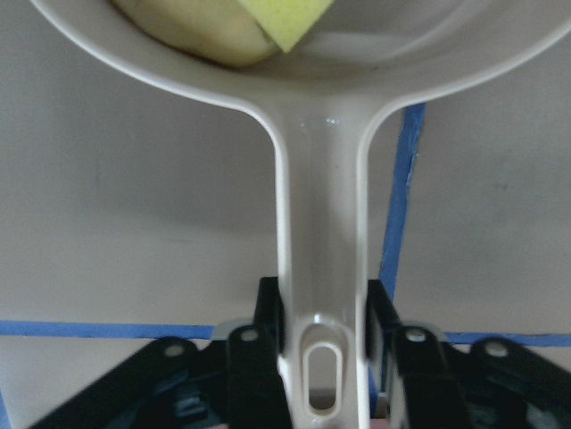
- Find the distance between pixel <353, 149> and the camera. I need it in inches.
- 5.4 inches or so.
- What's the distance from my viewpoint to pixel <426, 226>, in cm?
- Approximately 21.1 centimeters.
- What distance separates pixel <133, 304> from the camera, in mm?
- 219 millimeters from the camera.
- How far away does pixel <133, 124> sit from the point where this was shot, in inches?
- Looks like 7.4 inches.
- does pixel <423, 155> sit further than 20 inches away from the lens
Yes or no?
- No.
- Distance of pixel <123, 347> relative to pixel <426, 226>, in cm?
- My estimate is 17.4 centimeters.
